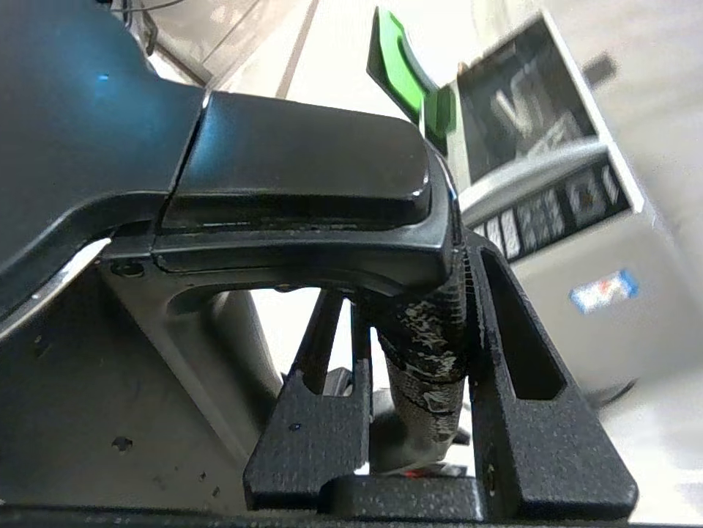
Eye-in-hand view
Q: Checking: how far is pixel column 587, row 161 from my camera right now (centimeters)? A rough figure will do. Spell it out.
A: Forty-nine centimetres
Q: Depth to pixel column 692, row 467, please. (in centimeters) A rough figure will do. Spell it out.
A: Fifty-seven centimetres
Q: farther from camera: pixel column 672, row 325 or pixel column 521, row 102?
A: Pixel column 521, row 102
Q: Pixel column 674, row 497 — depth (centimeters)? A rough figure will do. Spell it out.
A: Fifty-eight centimetres
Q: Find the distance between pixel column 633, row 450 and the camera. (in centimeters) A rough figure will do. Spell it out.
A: Sixty-four centimetres
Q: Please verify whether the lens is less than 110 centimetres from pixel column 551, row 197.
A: Yes
